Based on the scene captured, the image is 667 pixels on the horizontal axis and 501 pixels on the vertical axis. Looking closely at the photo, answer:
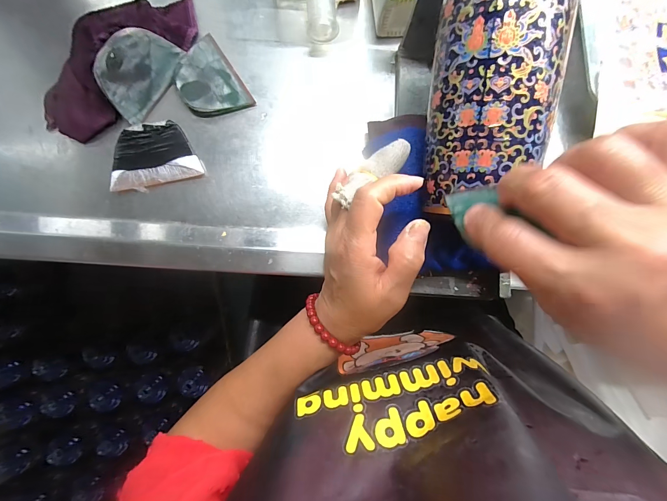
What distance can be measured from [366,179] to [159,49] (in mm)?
247

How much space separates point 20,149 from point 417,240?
1.253ft

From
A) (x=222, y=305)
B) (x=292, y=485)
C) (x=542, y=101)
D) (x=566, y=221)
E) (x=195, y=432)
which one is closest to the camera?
(x=566, y=221)

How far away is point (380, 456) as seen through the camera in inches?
6.96

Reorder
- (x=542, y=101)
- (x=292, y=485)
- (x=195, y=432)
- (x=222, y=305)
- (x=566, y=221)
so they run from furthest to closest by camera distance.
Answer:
(x=222, y=305) → (x=195, y=432) → (x=542, y=101) → (x=292, y=485) → (x=566, y=221)

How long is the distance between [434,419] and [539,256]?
4.51 inches

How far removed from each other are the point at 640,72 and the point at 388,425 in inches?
16.41

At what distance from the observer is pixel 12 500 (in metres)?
0.723

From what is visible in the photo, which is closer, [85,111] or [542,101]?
[542,101]

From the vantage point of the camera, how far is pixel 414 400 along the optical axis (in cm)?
20.0

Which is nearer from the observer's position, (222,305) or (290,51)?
(290,51)

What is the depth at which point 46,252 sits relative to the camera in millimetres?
581

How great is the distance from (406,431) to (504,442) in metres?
0.061

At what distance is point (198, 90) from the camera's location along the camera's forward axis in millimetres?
298

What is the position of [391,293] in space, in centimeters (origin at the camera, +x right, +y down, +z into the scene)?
(4.0, 2.9, 21.1)

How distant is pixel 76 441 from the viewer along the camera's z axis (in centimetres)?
70.8

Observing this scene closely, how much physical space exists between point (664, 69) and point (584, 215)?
34.8cm

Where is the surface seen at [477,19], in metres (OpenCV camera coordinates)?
(0.088, -0.140, 0.188)

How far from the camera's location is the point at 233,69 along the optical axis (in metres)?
0.307

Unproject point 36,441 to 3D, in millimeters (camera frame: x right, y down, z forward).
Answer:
(-698, 448, 722)

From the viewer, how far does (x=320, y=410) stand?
20.6 centimetres

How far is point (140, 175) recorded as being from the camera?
0.975ft

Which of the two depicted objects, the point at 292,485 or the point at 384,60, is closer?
the point at 292,485
